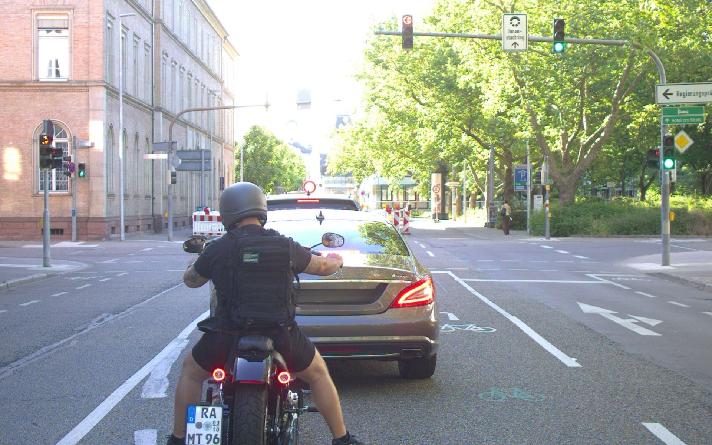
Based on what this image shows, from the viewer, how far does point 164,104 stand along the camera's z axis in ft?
198

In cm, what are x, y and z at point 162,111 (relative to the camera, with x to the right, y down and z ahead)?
(-900, -498, 5999)

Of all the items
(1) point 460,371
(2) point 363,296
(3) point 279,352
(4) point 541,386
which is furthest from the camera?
(1) point 460,371

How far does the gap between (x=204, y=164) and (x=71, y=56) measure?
1209 centimetres

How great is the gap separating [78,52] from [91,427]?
137 feet

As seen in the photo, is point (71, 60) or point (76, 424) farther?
point (71, 60)

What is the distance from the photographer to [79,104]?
159 feet

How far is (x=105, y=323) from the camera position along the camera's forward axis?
53.3ft

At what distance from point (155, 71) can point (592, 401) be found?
50190 millimetres

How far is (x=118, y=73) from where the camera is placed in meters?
48.9

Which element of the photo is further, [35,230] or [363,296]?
[35,230]

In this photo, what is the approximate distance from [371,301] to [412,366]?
4.56ft

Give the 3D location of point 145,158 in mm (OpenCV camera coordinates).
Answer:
(-9074, -2564, 55511)

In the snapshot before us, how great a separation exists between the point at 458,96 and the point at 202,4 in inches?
614

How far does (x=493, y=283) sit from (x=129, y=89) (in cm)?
3008

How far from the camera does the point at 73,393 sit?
10.4 metres

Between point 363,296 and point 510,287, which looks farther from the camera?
point 510,287

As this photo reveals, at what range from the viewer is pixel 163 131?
198 ft

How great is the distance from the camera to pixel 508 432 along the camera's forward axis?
8.50 metres

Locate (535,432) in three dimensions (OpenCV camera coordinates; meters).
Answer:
(1.21, 1.42, 8.43)

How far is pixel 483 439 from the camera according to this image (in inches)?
321

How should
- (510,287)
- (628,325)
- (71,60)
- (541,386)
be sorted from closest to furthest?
1. (541,386)
2. (628,325)
3. (510,287)
4. (71,60)

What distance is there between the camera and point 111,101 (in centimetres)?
4828
